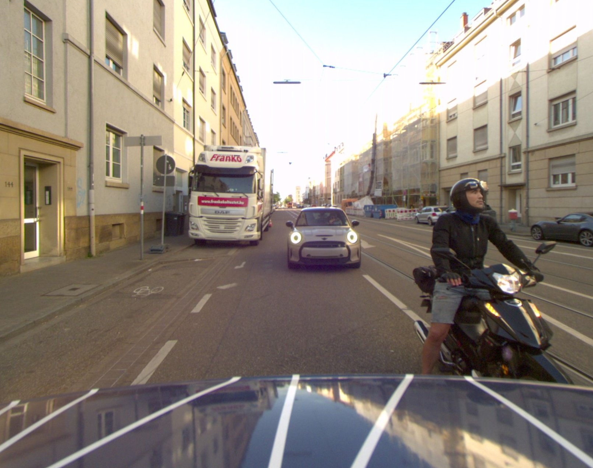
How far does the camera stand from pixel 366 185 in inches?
1991

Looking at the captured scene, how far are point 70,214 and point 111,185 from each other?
2.59 meters

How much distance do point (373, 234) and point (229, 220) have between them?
29.4 ft

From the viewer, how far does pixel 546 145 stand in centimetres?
1841

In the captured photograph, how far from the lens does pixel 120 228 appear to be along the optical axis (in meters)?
11.0

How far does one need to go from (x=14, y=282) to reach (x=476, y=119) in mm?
27984

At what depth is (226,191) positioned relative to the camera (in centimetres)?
1152

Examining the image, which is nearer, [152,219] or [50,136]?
[50,136]

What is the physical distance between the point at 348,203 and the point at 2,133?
1847 inches

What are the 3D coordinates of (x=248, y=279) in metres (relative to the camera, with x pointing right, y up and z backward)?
(-1.08, -0.99, -7.65)

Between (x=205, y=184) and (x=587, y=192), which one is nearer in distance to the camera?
(x=205, y=184)

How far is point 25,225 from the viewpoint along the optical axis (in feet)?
24.4

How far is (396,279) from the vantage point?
7.37 metres

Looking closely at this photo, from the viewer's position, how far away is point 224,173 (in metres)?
11.5

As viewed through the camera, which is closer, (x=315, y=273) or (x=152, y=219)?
(x=315, y=273)

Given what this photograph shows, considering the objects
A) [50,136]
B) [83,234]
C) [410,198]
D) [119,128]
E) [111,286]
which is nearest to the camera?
[111,286]

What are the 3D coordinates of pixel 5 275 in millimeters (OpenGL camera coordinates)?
(-5500, -755, -6432)

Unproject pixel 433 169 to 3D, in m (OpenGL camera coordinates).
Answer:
(13.01, 6.13, -31.38)

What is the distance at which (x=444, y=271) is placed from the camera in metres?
2.53

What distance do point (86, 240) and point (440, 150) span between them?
29.7 meters

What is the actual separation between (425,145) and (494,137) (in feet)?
25.6

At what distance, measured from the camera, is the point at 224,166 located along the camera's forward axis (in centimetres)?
1148

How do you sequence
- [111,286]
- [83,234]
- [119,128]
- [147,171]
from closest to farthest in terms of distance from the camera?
[111,286] → [83,234] → [119,128] → [147,171]
